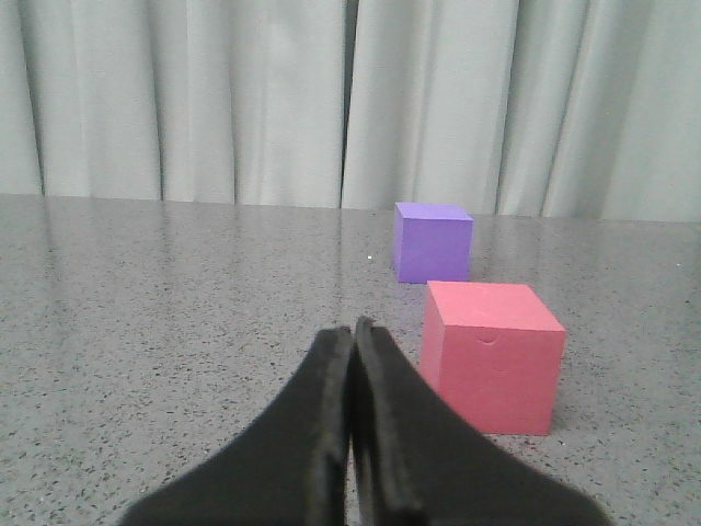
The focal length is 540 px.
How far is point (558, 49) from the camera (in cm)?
67.0
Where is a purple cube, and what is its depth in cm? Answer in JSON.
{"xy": [432, 232], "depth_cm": 46.2}
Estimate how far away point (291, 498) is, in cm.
5.9
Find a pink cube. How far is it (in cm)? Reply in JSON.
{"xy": [493, 345], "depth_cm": 26.3}
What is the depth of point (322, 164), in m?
0.719
